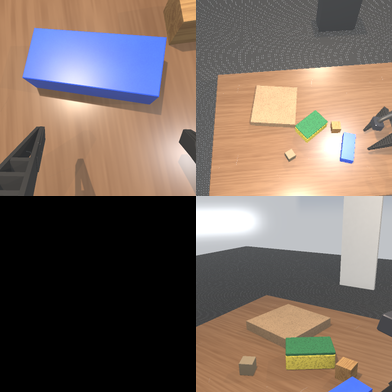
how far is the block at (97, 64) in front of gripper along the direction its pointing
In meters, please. about 0.050 m
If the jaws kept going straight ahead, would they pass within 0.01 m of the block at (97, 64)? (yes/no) no
